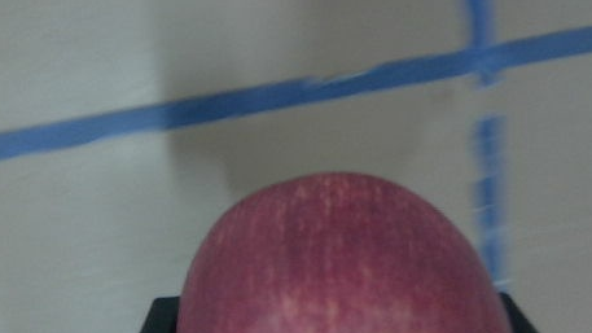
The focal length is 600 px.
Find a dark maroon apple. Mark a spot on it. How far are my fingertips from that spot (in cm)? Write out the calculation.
Where the fingertips would meet: at (328, 319), depth: about 16.0 cm
Dark maroon apple: at (337, 296), depth: about 11.6 cm
Forward = object depth - fingertip depth = 11.6 - 16.0 = -4.4 cm
Right of the fingertips: about -0.2 cm
Down from the fingertips: about -2.0 cm
Distance = sqrt(forward^2 + right^2 + down^2) = sqrt((-4.4)^2 + (-0.2)^2 + (-2.0)^2) = 4.8 cm
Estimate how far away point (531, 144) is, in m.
0.231
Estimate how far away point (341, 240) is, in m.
0.128
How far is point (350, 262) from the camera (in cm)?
12.2
